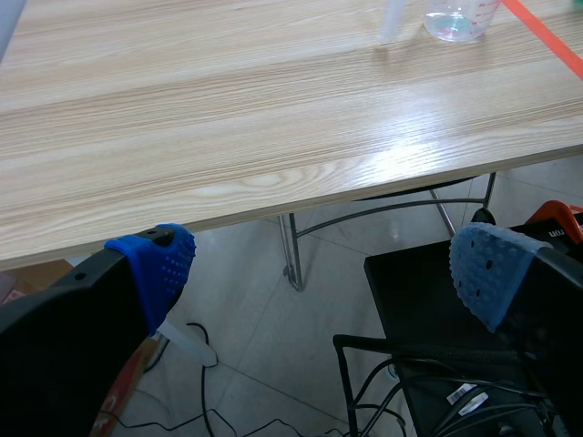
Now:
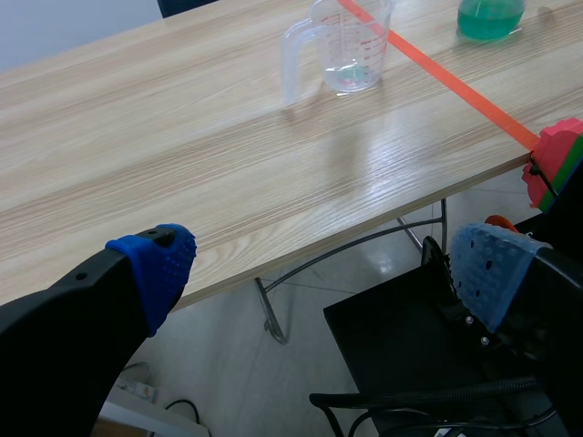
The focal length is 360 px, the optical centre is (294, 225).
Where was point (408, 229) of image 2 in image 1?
[440, 205]
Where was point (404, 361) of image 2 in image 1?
[437, 320]
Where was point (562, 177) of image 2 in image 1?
out of view
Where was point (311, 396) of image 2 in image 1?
[336, 337]
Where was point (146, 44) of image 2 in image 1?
out of view
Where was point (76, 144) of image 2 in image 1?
[159, 45]
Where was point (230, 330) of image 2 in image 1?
[249, 269]
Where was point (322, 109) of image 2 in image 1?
[418, 54]
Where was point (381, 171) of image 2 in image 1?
[473, 125]
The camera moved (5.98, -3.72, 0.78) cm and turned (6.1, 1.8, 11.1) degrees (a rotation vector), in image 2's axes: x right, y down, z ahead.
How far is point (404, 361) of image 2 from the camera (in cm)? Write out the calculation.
Same point in image 1: (437, 320)
Lens distortion: small
Corrected for the turn = (437, 320) rotated by (-6.1, -1.8, -11.1) degrees = (448, 331)
Disparity in x = 448 - 404 = 44 px
Pixels from centre = 448 - 294 = 154 px
Depth = (focal length * move right - pixels from centre * move ahead) / disparity = (360 * 5.98 - 154 * 0.78) / 44 = (2152.8 - 120.12) / 44 = 2032.68 / 44 = 46.2 cm
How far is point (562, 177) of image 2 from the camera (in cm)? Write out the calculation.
Same point in image 1: out of view, so can't triangulate
Depth by eye: about 31.3 cm
